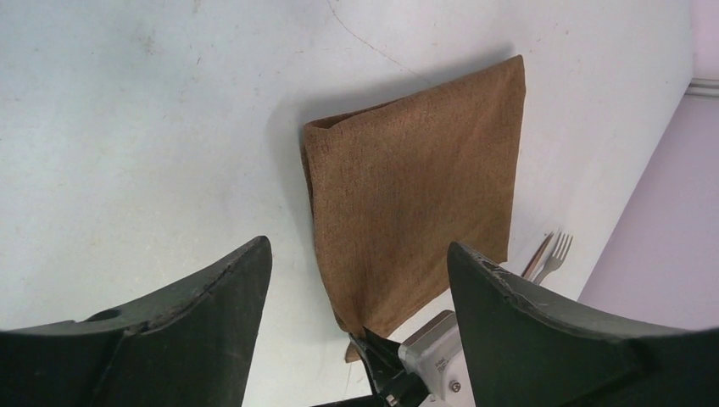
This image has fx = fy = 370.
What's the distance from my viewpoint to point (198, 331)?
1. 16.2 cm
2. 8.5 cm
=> 2. 8.5 cm
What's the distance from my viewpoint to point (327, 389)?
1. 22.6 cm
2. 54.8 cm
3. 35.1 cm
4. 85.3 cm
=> 3. 35.1 cm
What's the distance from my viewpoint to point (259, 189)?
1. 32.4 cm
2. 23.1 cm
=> 2. 23.1 cm
